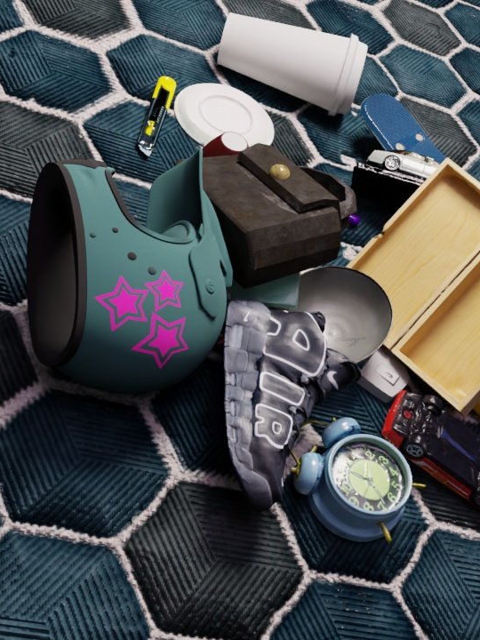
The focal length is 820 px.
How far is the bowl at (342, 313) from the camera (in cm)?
103.7
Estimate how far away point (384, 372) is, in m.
1.049
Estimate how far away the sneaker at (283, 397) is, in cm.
90.2
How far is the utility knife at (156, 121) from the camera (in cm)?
117.6
